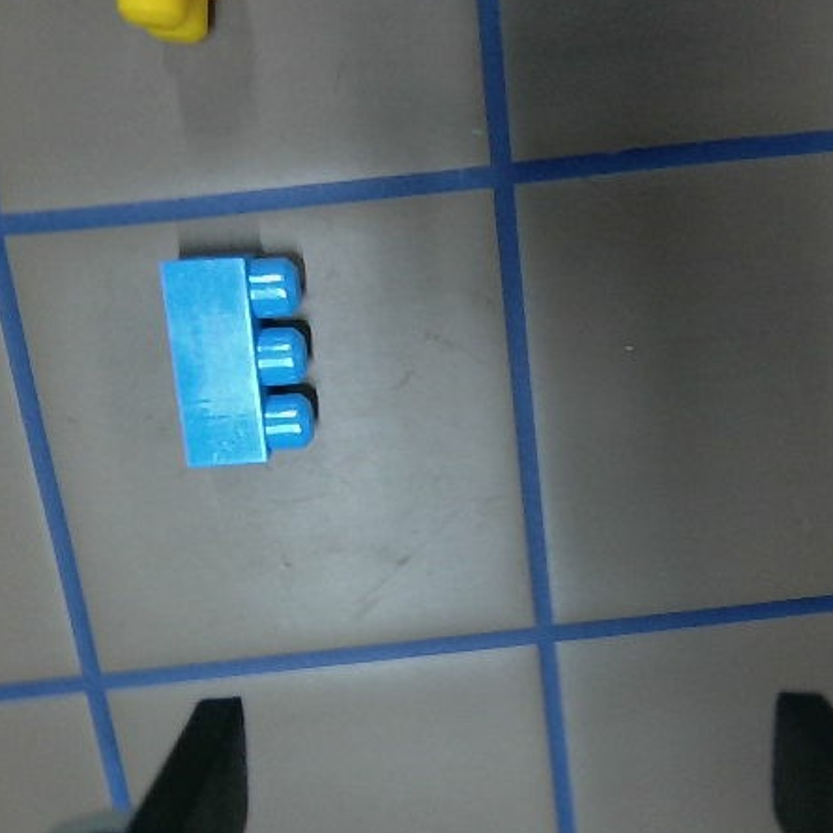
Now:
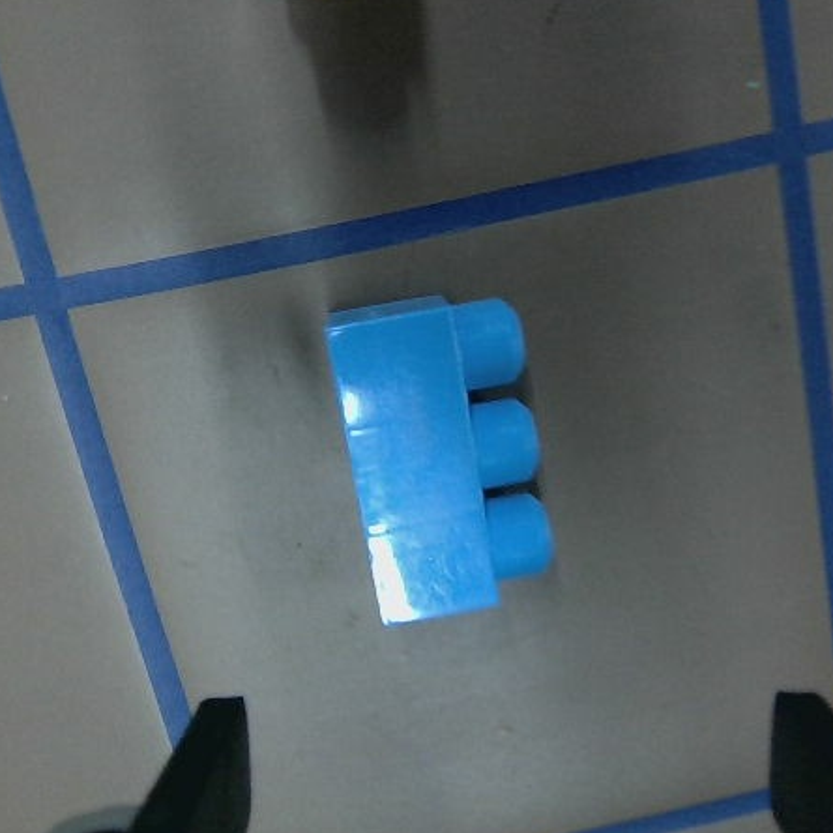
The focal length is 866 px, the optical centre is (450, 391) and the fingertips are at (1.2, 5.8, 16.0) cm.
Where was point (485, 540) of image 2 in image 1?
[259, 416]
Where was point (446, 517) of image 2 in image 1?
[233, 399]
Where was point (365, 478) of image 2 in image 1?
[181, 366]
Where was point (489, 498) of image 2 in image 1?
[271, 393]
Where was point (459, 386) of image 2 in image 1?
[246, 314]
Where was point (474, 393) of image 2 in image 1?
[262, 320]
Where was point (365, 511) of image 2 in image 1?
[180, 391]
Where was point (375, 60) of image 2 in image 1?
[219, 90]
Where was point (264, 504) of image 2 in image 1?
[128, 385]
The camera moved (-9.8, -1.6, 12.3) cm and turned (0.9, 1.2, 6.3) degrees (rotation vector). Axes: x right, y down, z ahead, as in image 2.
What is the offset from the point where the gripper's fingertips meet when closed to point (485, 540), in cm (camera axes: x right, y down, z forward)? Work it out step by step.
Match in image 1: (259, 416)
Lens distortion: small
With the camera's turn undone = (259, 416) rotated by (-0.9, -1.2, -6.3) degrees = (244, 452)
Disparity in x = 244 - 485 = -241 px
Pixels from centre = 244 - 450 = -206 px
Depth = (focal length × move right - pixels from centre × move ahead) / disparity = (866 × (-9.8) - (-206) × 12.3) / (-241) = (-8486.8 - (-2533.8)) / (-241) = -5953 / (-241) = 24.7 cm
Right of the camera = (x - centre x) × depth / focal length = (485 - 450) × 24.7 / 866 = 1.0 cm
Down from the camera = (y - centre y) × depth / focal length = (540 - 391) × 24.7 / 866 = 4.2 cm
From the fingertips = (right, down, depth) - fingertips = (1.0, 4.2, 24.7) - (1.2, 5.8, 16.0) = (-0.2, -1.6, 8.7) cm
If I closed now, would that point be between the fingertips? no
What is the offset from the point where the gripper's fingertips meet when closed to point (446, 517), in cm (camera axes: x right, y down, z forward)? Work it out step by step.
Match in image 1: (233, 399)
Lens distortion: small
With the camera's turn undone = (233, 399) rotated by (-0.9, -1.2, -6.3) degrees = (217, 438)
Disparity in x = 217 - 446 = -229 px
Pixels from centre = 217 - 450 = -233 px
Depth = (focal length × move right - pixels from centre × move ahead) / disparity = (866 × (-9.8) - (-233) × 12.3) / (-229) = (-8486.8 - (-2865.9)) / (-229) = -5620.9 / (-229) = 24.5 cm
Right of the camera = (x - centre x) × depth / focal length = (446 - 450) × 24.5 / 866 = -0.1 cm
Down from the camera = (y - centre y) × depth / focal length = (517 - 391) × 24.5 / 866 = 3.6 cm
From the fingertips = (right, down, depth) - fingertips = (-0.1, 3.6, 24.5) - (1.2, 5.8, 16.0) = (-1.3, -2.2, 8.5) cm
If I closed now, would that point be between the fingertips? no
